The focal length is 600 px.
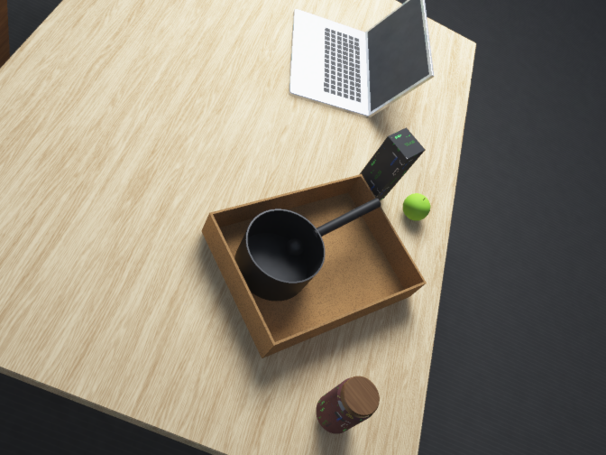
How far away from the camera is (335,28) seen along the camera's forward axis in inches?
69.59

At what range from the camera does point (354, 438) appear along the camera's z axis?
1.16 metres

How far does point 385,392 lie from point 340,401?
0.658ft

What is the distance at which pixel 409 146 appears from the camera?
1.33 meters

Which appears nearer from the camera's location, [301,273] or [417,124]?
[301,273]

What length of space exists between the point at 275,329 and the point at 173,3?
3.069 ft

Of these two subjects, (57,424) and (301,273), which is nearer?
(301,273)

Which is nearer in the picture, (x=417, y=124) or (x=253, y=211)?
(x=253, y=211)

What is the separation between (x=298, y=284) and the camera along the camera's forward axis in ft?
3.89

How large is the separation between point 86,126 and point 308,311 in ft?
2.05

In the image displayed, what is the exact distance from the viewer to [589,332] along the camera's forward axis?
2.53 meters

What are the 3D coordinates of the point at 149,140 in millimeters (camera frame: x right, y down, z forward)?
(-344, -195, 1338)

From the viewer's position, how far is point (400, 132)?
1.34m

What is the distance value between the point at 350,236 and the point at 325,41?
63.9 centimetres

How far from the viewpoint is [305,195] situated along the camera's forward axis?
135.4cm

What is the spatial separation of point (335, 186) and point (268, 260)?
249 mm

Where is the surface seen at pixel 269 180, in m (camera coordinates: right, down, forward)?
(-0.079, -0.111, 1.403)

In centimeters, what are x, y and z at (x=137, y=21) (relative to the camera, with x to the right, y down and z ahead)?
(-41.8, -52.1, 151.0)

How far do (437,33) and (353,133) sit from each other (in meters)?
0.63

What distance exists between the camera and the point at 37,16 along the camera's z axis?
91.53 inches

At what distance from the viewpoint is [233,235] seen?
1.29m
